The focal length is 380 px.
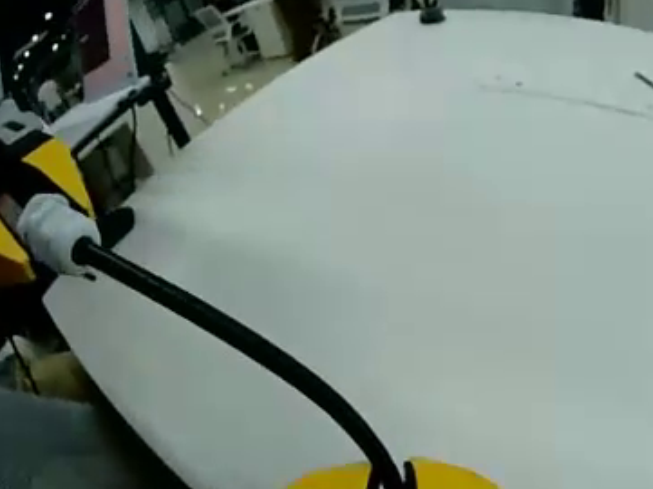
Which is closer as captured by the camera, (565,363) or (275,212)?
(565,363)

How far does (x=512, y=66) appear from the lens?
0.527 m

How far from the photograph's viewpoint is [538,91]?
1.456 ft

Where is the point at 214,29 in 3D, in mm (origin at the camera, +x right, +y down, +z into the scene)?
(-1438, -2625, 4034)

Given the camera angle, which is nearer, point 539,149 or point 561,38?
point 539,149

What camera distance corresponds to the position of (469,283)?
0.849 ft

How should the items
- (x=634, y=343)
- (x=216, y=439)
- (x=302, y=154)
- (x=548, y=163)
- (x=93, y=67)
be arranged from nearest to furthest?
1. (x=634, y=343)
2. (x=216, y=439)
3. (x=548, y=163)
4. (x=302, y=154)
5. (x=93, y=67)

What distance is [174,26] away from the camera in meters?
4.923

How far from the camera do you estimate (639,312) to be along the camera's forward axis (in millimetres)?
192

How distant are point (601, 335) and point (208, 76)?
16.711 feet

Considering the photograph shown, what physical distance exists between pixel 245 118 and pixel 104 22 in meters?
0.354

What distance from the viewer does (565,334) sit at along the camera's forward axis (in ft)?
0.670

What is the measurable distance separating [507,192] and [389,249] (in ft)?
0.398

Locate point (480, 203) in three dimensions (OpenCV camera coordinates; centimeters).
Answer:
(13.3, -3.7, 31.5)

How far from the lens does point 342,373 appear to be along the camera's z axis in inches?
9.43

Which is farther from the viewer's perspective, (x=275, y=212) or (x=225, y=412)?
(x=275, y=212)

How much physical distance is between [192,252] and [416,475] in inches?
14.04

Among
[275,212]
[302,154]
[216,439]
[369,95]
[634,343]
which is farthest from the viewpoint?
[369,95]

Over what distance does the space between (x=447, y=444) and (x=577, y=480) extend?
0.258ft

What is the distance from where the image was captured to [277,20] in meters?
3.365

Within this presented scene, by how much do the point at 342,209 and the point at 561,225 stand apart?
20.0 cm

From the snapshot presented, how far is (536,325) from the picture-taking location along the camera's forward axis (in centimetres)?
21.6

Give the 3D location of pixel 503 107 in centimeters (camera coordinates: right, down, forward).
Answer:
(22.0, -18.0, 43.0)
